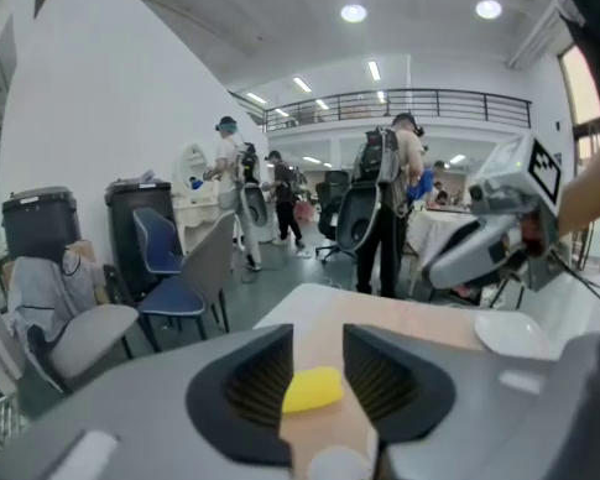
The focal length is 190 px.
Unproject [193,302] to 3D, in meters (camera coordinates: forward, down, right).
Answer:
(0.793, 0.292, -0.498)

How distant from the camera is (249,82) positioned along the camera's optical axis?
5.80 meters

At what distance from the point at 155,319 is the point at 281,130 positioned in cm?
602.3

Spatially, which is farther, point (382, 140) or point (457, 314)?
point (382, 140)

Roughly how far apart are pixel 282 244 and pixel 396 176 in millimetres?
2454

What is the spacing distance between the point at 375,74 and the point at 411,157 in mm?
7260

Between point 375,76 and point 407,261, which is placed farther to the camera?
point 375,76

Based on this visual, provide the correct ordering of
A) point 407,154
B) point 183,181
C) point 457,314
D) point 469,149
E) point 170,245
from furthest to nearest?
point 469,149, point 183,181, point 170,245, point 407,154, point 457,314

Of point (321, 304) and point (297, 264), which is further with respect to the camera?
point (297, 264)

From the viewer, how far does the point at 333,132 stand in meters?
4.87

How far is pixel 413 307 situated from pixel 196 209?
7.905 feet

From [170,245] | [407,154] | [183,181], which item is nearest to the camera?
[407,154]

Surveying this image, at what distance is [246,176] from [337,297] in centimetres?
174.2

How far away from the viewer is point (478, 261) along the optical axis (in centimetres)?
12.4

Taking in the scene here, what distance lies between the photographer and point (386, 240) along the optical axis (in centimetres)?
125.1

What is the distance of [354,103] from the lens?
15.592ft

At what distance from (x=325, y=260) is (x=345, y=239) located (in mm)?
1217

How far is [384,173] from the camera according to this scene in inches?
43.14

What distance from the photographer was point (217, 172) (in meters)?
1.80

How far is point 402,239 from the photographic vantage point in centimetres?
128.5

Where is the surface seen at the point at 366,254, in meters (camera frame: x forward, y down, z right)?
(1.425, 0.115, 0.532)

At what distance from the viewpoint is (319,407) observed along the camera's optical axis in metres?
0.20

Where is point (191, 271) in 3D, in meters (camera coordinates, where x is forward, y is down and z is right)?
(0.661, 0.122, -0.417)
